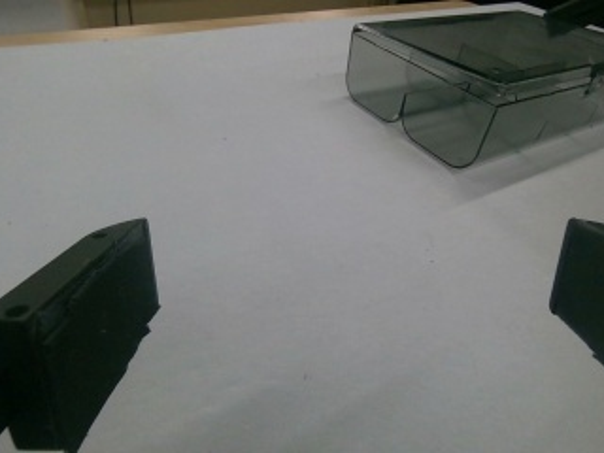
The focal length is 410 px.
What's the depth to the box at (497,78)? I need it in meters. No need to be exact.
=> 0.21 metres
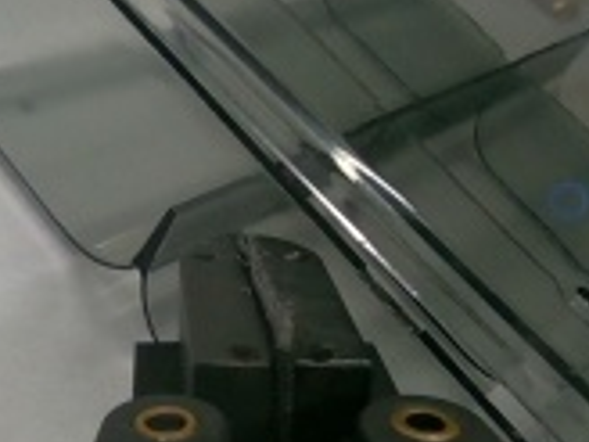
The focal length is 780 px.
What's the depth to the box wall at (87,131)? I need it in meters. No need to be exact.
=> 0.13 metres
